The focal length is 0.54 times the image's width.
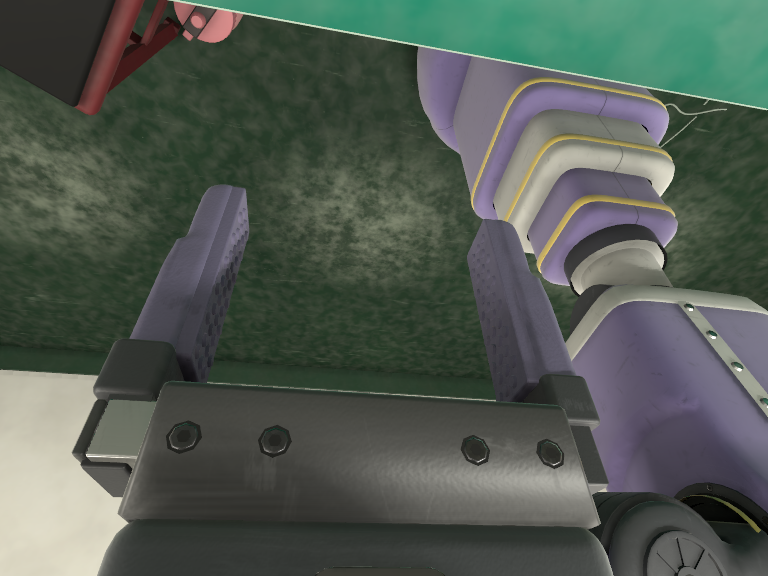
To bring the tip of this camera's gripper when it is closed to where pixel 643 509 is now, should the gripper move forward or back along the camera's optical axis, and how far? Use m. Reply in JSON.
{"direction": "forward", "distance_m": 0.133}

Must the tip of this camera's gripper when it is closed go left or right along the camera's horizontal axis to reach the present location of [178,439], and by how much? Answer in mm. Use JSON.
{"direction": "left", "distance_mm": 24}

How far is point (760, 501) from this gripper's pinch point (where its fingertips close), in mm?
334

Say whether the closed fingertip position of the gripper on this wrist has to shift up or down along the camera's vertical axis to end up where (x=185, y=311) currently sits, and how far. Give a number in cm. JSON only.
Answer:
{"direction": "down", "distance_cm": 2.4}

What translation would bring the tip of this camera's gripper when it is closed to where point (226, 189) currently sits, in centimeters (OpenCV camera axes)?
(-3.7, -0.7, -1.5)

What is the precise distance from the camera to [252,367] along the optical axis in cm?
211.9

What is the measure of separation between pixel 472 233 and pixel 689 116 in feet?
2.268

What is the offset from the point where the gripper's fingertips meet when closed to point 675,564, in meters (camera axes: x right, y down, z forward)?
(0.174, 0.179, 0.116)

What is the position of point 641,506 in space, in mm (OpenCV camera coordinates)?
(160, 136, 263)

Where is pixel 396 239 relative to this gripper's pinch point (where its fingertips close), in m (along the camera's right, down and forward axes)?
(0.050, -0.155, 1.391)

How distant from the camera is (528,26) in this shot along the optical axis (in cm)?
33.5

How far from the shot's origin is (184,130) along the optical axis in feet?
3.902

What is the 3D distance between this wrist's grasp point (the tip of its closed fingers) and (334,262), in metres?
1.487

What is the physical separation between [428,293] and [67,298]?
1477 millimetres

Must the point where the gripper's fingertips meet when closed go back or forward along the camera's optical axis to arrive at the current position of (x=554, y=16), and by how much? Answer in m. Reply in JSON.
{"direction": "forward", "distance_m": 0.201}

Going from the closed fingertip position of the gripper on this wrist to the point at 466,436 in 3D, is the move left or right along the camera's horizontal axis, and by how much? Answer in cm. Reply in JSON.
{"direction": "right", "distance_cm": 1.9}

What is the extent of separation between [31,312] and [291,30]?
1659 millimetres

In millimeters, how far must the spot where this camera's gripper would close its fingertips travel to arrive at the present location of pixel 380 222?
1345

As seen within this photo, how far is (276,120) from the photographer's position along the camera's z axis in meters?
1.173

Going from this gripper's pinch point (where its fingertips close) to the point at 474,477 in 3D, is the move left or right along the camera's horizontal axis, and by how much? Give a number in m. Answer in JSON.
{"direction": "right", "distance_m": 0.020}
